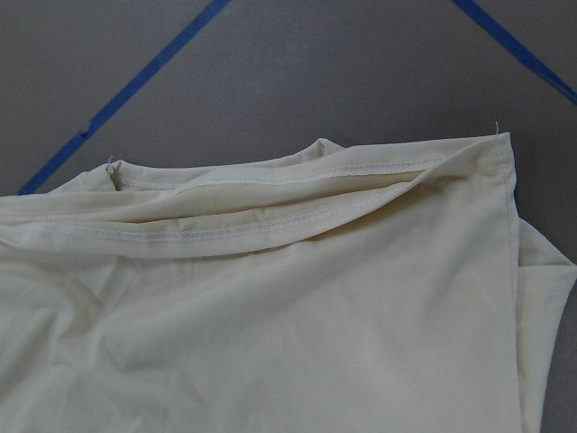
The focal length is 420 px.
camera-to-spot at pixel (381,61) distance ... 29.7 cm
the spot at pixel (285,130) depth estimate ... 30.1 cm
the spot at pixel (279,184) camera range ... 29.4 cm
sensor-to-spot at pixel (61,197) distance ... 31.5 cm
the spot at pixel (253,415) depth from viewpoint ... 28.4 cm
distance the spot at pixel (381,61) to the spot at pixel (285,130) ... 8.4 cm
